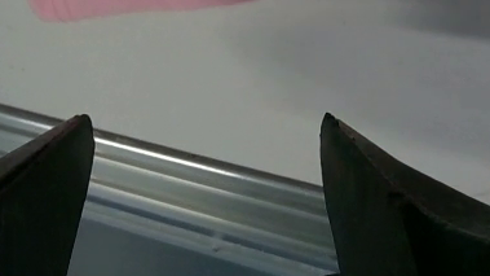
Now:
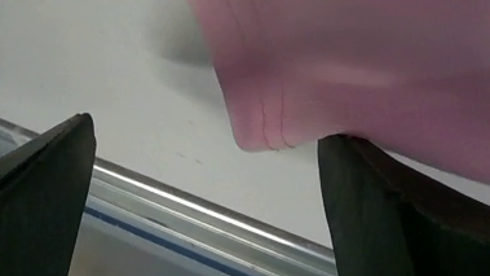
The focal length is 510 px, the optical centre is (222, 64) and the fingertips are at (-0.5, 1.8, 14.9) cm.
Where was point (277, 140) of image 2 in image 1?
[63, 10]
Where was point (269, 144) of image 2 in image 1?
[58, 15]
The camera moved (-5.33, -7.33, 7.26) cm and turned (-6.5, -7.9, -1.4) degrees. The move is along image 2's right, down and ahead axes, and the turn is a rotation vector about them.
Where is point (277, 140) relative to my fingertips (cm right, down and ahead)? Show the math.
Match in image 1: (63, 10)
Lens distortion: small
With the camera's turn undone = (63, 10) rotated by (6.5, 7.9, 1.4) degrees = (137, -50)
Parallax in y = -50 - 140 = -190 px
Pixels from centre = -50 - 64 = -114 px
Depth = (focal length * move down - pixels from centre * move ahead) / parallax = (510 * (-7.33) - (-114) * 7.26) / (-190) = (-3738.3 - (-827.64)) / (-190) = -2910.66 / (-190) = 15.3 cm
Right of the camera = (x - centre x) * depth / focal length = (277 - 222) * 15.3 / 510 = 1.6 cm
Down from the camera = (y - centre y) * depth / focal length = (140 - 64) * 15.3 / 510 = 2.3 cm
Offset = (right, down, depth) - fingertips = (1.6, 2.3, 15.3) - (-0.5, 1.8, 14.9) = (2.1, 0.5, 0.4) cm
Between the fingers? maybe
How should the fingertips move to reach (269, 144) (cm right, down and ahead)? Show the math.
Match in image 1: (58, 15)
Lens distortion: small
With the camera's turn undone = (58, 15) rotated by (6.5, 7.9, 1.4) degrees = (133, -45)
Parallax in y = -45 - 144 = -189 px
Pixels from centre = -45 - 64 = -109 px
Depth = (focal length * move down - pixels from centre * move ahead) / parallax = (510 * (-7.33) - (-109) * 7.26) / (-189) = (-3738.3 - (-791.34)) / (-189) = -2946.96 / (-189) = 15.6 cm
Right of the camera = (x - centre x) * depth / focal length = (269 - 222) * 15.6 / 510 = 1.4 cm
Down from the camera = (y - centre y) * depth / focal length = (144 - 64) * 15.6 / 510 = 2.4 cm
Offset = (right, down, depth) - fingertips = (1.4, 2.4, 15.6) - (-0.5, 1.8, 14.9) = (1.9, 0.6, 0.7) cm
Between the fingers? yes
